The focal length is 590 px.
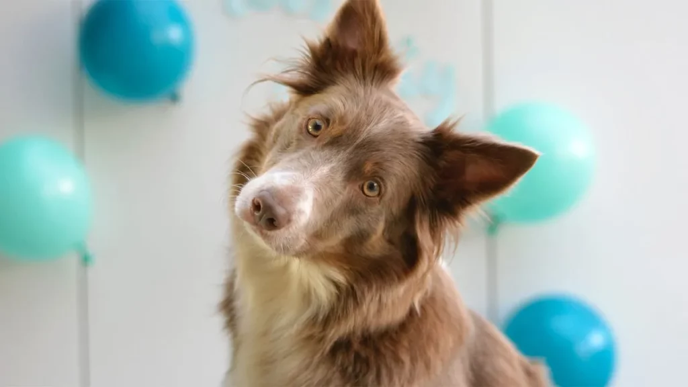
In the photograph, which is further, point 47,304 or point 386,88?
point 47,304

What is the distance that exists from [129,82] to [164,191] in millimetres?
586

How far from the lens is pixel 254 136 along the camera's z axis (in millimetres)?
1876

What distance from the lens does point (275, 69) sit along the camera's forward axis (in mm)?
2826

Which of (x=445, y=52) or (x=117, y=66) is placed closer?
(x=117, y=66)

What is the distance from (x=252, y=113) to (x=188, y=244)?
0.83 m

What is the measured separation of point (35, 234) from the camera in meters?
2.35

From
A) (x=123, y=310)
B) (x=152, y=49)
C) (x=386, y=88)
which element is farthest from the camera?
(x=123, y=310)

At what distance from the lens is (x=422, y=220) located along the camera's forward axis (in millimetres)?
1680

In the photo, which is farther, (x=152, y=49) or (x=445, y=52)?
(x=445, y=52)

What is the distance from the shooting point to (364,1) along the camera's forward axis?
5.42 ft

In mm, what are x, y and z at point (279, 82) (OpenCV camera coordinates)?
(-198, -341, 1829)

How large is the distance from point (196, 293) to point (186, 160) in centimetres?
65

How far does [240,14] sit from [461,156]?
5.40ft

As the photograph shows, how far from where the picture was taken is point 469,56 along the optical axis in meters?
3.05

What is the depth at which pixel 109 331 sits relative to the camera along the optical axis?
9.30 ft

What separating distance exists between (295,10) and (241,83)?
435 millimetres

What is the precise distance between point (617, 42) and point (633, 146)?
1.79 ft

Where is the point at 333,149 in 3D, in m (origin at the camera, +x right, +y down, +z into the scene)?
(-0.03, -0.12, 1.63)

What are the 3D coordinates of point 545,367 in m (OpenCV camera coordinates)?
(0.75, 0.65, 2.21)

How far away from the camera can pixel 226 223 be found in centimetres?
291

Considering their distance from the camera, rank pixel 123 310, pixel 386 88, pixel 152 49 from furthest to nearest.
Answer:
pixel 123 310 → pixel 152 49 → pixel 386 88

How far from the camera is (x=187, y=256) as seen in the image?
290 centimetres
